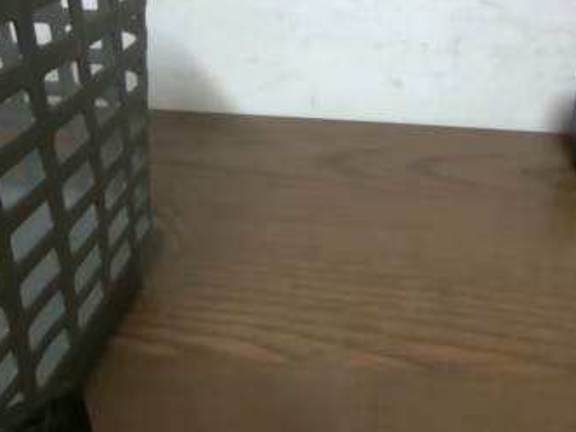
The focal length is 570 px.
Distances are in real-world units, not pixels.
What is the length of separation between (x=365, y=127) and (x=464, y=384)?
1.137ft

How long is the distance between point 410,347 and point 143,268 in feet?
0.619

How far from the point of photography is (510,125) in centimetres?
58.4

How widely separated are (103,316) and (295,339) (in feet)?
0.355

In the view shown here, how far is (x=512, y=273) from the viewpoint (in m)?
0.381

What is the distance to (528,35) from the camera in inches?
20.90

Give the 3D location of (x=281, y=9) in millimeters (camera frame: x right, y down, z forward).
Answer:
(-4, -202, 553)

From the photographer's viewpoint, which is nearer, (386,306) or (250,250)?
(386,306)

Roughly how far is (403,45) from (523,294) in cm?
29.7

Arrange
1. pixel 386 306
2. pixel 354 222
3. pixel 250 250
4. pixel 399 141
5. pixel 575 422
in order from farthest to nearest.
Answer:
pixel 399 141 > pixel 354 222 > pixel 250 250 > pixel 386 306 > pixel 575 422

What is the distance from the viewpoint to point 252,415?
0.292m

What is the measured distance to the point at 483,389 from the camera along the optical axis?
0.979ft

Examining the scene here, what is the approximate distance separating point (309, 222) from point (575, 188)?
0.801 feet

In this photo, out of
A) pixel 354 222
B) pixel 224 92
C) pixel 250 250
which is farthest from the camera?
pixel 224 92

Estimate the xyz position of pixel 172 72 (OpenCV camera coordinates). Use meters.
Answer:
(-0.118, -0.151, 0.606)

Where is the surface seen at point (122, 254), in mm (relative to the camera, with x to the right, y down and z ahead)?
(-97, 23, 349)

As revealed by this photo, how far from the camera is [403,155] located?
0.538 metres

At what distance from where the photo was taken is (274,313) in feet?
1.166

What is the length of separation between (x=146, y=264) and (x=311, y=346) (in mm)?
137

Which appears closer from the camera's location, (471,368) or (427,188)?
(471,368)

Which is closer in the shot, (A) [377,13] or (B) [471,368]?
(B) [471,368]

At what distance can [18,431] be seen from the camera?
3.37 inches

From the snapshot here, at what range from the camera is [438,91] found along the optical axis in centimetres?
57.5
